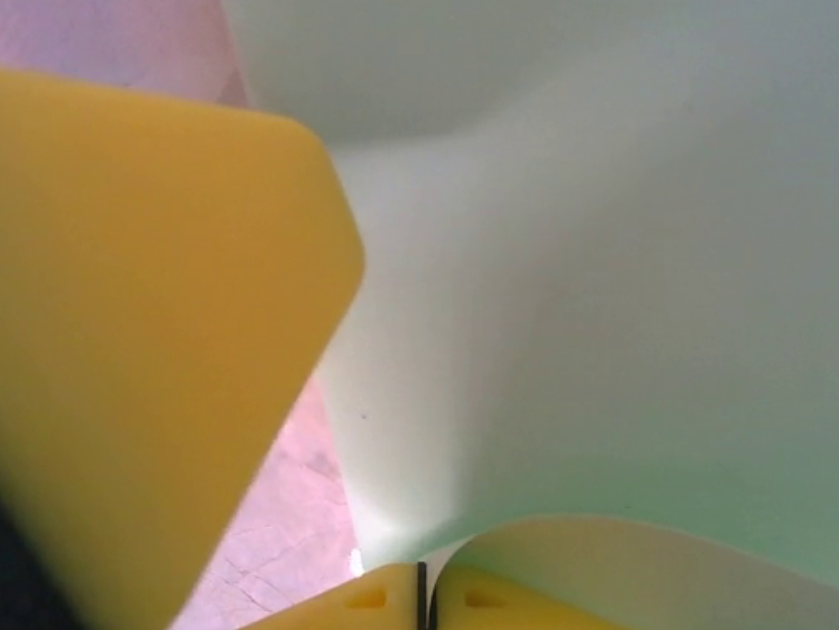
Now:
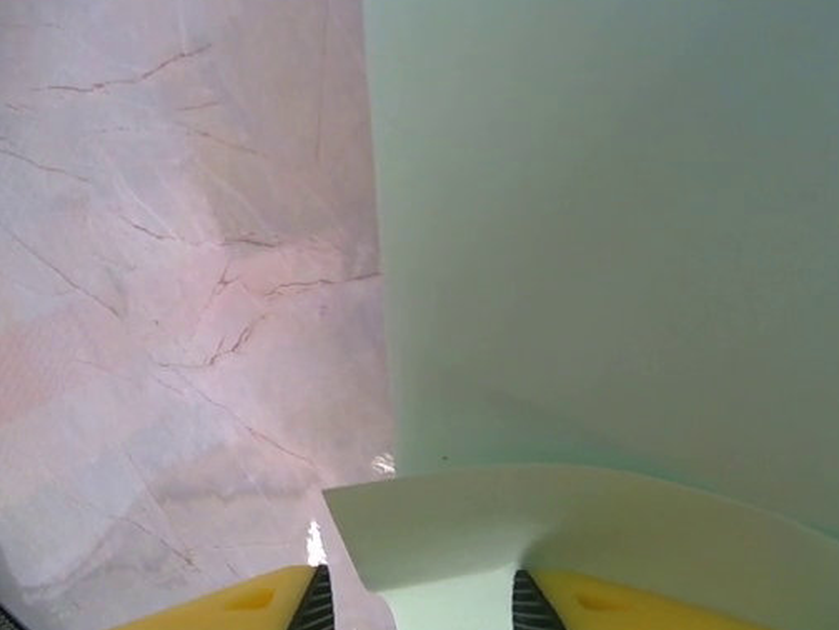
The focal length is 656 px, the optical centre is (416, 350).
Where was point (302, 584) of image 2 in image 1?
on the gripper
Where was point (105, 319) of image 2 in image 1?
hidden
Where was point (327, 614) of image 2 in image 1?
on the gripper
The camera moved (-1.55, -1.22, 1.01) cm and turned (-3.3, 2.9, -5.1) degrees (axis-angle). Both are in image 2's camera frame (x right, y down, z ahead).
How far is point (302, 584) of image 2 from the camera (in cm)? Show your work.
Same point in image 1: it moves with the camera, so can't triangulate
Estimated depth ≈ 8.1 cm
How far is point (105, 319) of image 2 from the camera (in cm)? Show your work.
Same point in image 1: hidden, so can't triangulate
Estimated depth ≈ 13.4 cm
